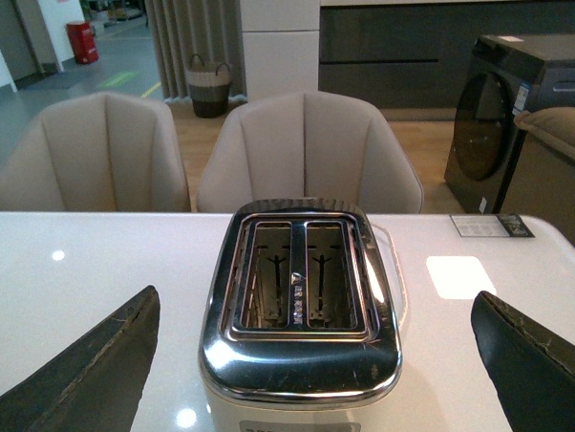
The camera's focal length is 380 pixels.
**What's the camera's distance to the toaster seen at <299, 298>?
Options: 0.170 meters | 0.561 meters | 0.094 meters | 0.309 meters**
0.309 meters

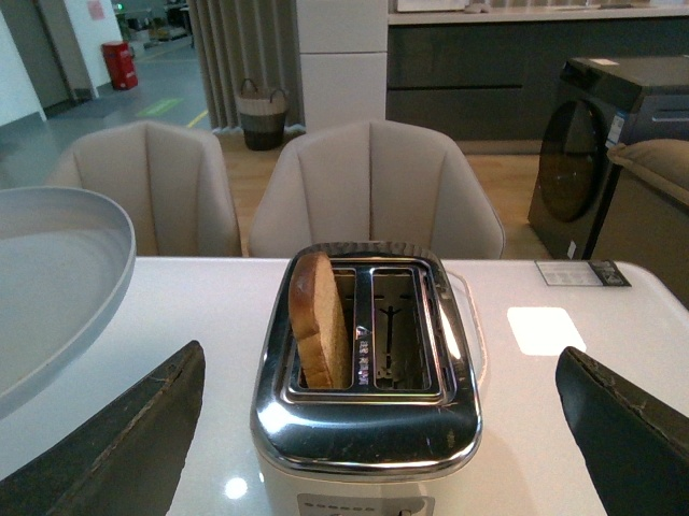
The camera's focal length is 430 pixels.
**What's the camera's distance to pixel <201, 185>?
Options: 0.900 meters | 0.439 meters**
0.900 meters

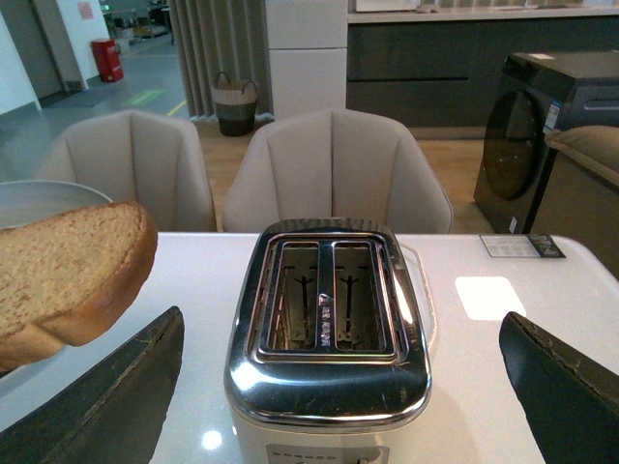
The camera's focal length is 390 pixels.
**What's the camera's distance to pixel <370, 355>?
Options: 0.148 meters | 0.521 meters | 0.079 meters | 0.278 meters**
0.278 meters

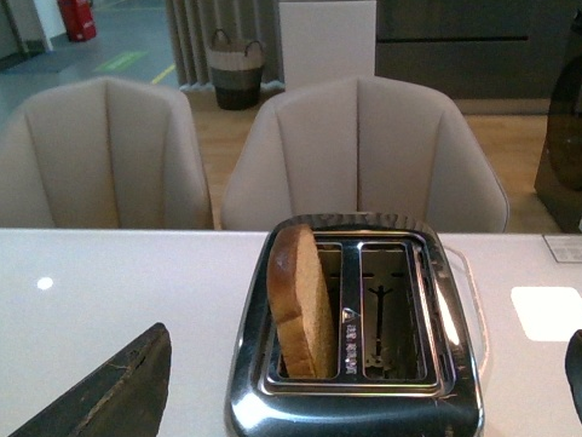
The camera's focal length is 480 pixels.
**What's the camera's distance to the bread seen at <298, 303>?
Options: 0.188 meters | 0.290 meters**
0.290 meters

